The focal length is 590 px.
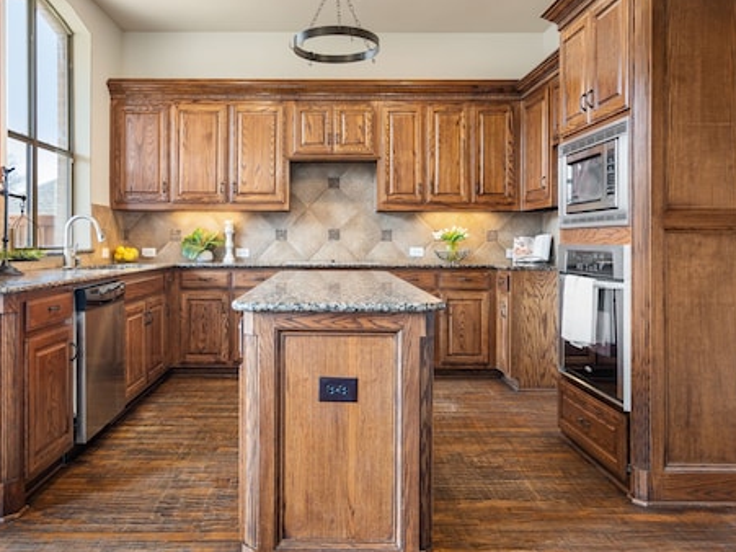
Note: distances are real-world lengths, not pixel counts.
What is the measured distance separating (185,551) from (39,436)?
0.97 m

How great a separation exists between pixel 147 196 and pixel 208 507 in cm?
341

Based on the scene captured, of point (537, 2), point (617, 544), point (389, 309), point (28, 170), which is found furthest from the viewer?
point (537, 2)

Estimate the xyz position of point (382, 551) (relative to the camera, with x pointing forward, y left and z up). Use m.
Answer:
(1.97, -0.04, -0.90)

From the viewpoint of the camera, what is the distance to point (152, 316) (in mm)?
4445

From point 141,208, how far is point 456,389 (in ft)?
10.4

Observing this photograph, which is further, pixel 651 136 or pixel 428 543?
pixel 651 136

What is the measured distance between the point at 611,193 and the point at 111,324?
284 centimetres

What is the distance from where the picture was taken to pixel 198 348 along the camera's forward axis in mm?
5072

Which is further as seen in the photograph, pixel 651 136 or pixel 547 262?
pixel 547 262

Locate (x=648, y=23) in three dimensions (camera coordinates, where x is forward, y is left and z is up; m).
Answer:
(2.63, -1.24, 1.12)

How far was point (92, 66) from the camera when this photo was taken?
471 cm

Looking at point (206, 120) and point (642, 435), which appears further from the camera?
point (206, 120)

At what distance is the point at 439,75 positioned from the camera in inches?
222

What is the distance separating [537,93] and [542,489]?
3.30 m

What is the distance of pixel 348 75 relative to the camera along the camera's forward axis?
18.0 ft

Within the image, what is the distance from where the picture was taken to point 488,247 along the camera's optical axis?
5746mm

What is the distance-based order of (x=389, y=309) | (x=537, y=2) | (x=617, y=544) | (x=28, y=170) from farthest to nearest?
(x=537, y=2) > (x=28, y=170) > (x=617, y=544) > (x=389, y=309)

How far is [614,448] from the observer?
291cm

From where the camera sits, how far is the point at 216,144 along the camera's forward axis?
518cm

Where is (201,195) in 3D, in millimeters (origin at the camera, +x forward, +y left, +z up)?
(5207, 1505, 731)

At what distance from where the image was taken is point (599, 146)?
117 inches

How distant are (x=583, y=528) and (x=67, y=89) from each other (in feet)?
15.6
